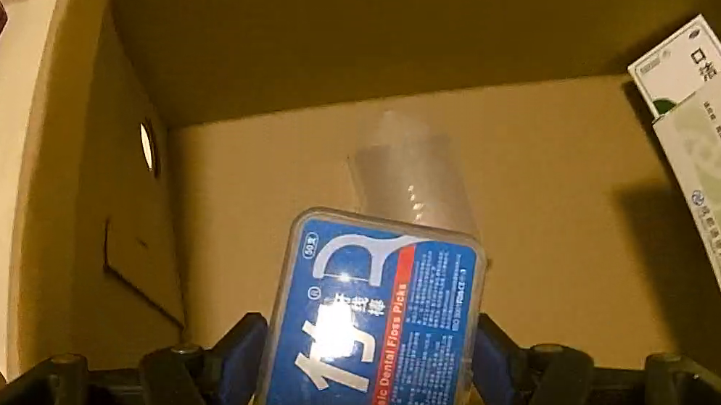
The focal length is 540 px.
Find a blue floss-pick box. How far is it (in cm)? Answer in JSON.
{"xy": [373, 311], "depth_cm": 13.4}
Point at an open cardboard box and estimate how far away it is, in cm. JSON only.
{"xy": [416, 0], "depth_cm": 21.8}
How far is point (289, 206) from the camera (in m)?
0.26
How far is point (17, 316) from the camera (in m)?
0.10
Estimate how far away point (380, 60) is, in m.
0.25
